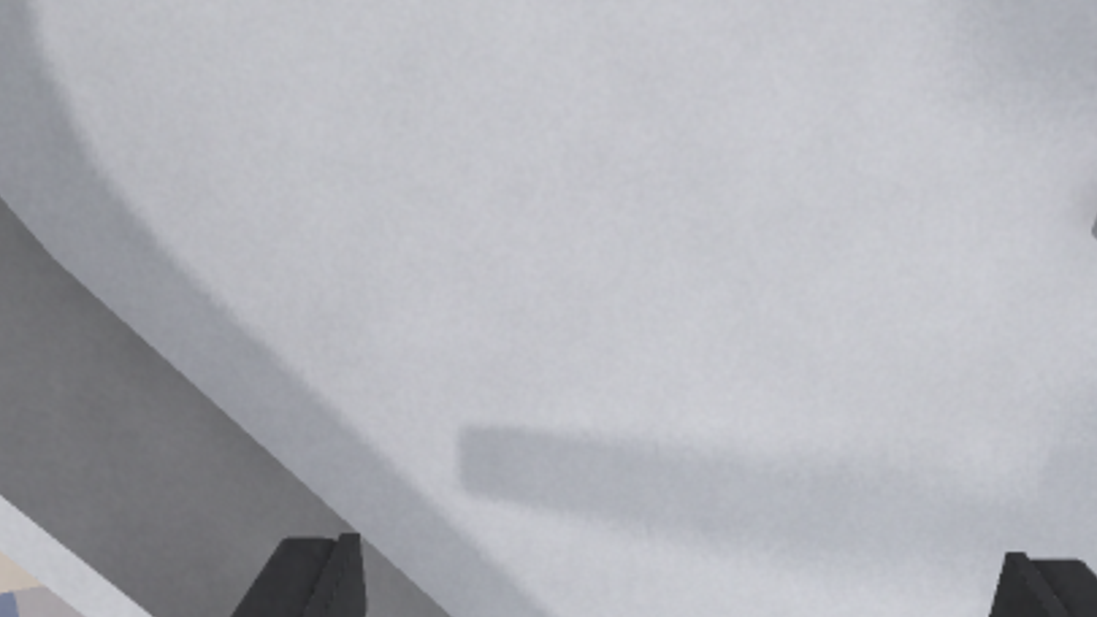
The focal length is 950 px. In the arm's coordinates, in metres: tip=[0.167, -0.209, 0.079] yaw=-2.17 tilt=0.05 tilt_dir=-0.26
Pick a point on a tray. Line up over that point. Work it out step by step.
Tray: at (664, 339)
Spot straight below the gripper: (667, 463)
Error right in the image: about -0.001 m
Error up in the image: about 0.017 m
Image right, in the arm's axes = (cos(yaw), sin(yaw)) = (cos(-2.17), sin(-2.17)) = (-0.564, -0.826)
Image up, in the arm's axes = (-sin(yaw), cos(yaw)) = (0.826, -0.564)
Move = error right * image right + error up * image up = -0.001 * (-0.564, -0.826) + 0.017 * (0.826, -0.564) = (0.015, -0.009) m
Target = tip + move = (0.167, -0.209) + (0.015, -0.009) = (0.182, -0.218) m
Distance to move = sqrt(0.015^2 + (-0.009)^2) = 0.017 m
Lined up before moving (within 0.02 m)? 0.017 < 0.02, so yes
